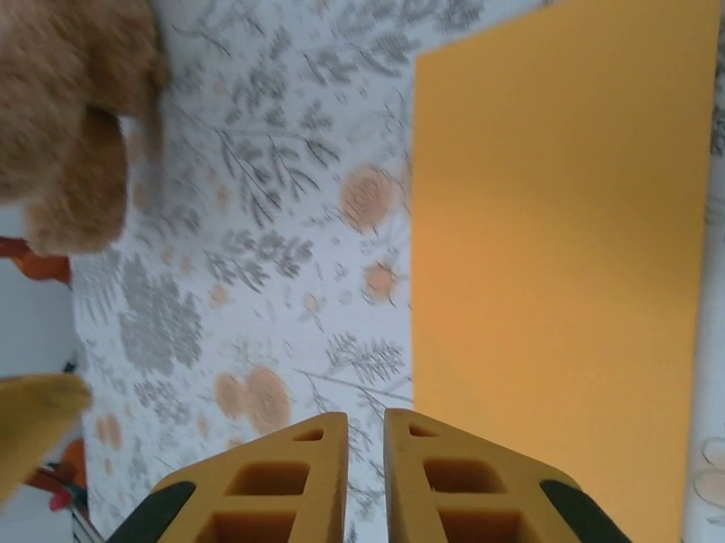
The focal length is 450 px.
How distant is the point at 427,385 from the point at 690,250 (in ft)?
0.35

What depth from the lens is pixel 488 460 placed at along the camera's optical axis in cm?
7.0

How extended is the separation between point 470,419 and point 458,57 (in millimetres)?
139

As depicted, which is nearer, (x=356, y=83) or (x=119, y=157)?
(x=356, y=83)

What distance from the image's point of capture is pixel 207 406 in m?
0.32

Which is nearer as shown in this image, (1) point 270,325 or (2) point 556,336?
(2) point 556,336

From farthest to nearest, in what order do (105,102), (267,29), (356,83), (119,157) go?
(119,157) → (105,102) → (267,29) → (356,83)

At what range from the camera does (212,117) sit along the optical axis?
28.0 centimetres

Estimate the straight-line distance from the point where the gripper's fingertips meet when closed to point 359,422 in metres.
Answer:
0.13

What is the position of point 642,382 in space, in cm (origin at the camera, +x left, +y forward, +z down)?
(-8.5, 13.4, 3.4)

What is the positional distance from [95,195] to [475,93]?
26.2cm

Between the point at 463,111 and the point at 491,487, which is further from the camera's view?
the point at 463,111

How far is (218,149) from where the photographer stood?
27.9cm

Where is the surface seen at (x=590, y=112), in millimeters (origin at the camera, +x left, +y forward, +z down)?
(-71, 138, -49)

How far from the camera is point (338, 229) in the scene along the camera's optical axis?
21.5 cm

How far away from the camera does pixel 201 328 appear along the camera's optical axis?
1.028ft

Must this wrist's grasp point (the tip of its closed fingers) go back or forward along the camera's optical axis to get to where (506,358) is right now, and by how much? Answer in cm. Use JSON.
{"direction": "forward", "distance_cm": 6.9}

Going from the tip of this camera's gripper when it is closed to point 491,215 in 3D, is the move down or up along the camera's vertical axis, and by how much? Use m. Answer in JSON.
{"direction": "up", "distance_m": 0.054}

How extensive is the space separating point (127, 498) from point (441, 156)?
46.8 cm

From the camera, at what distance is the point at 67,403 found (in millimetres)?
195

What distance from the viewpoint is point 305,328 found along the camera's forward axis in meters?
0.24

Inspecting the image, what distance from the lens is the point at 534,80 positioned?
14.8 cm

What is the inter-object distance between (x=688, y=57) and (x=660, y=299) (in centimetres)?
6.7

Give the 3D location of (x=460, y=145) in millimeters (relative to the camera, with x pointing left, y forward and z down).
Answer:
(-37, 168, -47)

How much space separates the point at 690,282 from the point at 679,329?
0.01 m

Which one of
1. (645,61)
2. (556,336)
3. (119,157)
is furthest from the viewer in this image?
(119,157)

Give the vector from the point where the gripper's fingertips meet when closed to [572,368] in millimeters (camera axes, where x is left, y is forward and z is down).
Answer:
(-69, 54, -2)
